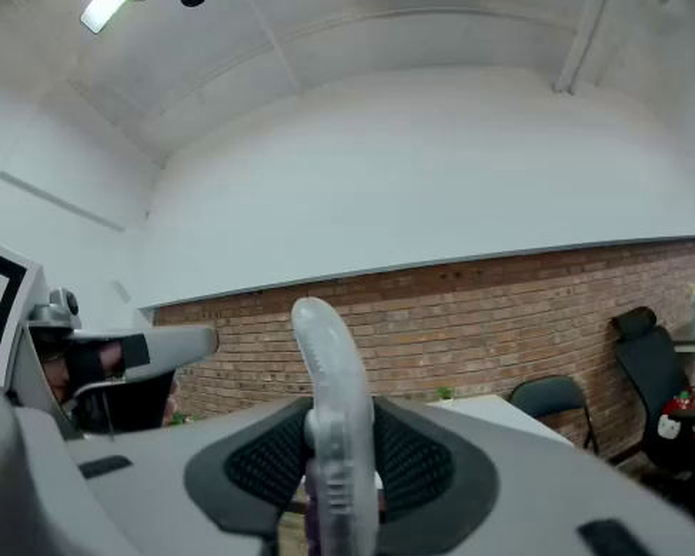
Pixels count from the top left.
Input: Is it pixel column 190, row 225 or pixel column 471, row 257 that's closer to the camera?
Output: Pixel column 471, row 257
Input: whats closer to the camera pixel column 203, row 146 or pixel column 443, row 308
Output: Pixel column 443, row 308
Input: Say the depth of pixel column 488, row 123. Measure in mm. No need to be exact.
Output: ~1046 mm
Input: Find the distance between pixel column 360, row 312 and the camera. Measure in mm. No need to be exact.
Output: ~1100 mm
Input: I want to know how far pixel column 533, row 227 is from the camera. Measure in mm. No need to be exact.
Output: ~862 mm
